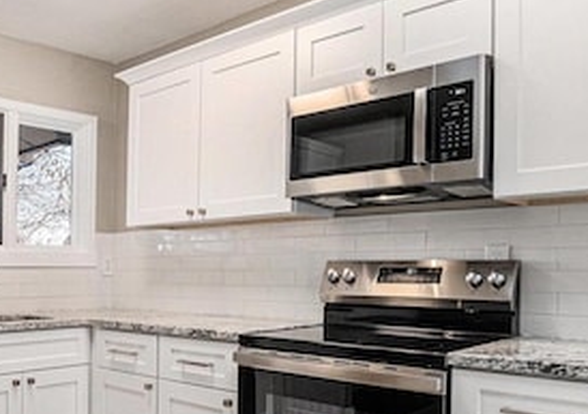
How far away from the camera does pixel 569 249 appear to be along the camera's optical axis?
2533mm

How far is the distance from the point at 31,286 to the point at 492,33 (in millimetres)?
2605

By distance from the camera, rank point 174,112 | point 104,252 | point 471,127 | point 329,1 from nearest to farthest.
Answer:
point 471,127 → point 329,1 → point 174,112 → point 104,252

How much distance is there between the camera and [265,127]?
3.00m

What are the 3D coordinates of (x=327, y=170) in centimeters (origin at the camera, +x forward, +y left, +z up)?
(269, -11, 13)

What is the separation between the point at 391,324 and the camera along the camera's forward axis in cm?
276

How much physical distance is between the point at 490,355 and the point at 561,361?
0.63ft

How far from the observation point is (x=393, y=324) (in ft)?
9.03

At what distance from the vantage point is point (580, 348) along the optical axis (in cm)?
223

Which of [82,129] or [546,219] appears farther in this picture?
[82,129]

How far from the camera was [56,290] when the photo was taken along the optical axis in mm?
3742

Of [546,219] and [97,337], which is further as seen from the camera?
[97,337]

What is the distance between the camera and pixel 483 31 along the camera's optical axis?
2.51 meters

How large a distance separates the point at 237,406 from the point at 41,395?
1.04 meters

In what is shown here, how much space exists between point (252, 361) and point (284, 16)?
1461 millimetres

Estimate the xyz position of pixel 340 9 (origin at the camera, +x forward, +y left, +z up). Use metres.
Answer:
(2.85, -0.15, 0.76)

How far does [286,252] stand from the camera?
3265 millimetres

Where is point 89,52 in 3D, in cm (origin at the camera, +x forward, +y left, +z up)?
(406, 126, 94)

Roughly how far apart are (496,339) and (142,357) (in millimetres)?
1447

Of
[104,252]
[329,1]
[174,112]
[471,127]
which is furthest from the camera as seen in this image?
[104,252]

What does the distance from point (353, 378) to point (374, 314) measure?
2.37 feet

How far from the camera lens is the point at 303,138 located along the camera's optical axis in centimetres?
279

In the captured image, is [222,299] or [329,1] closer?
[329,1]
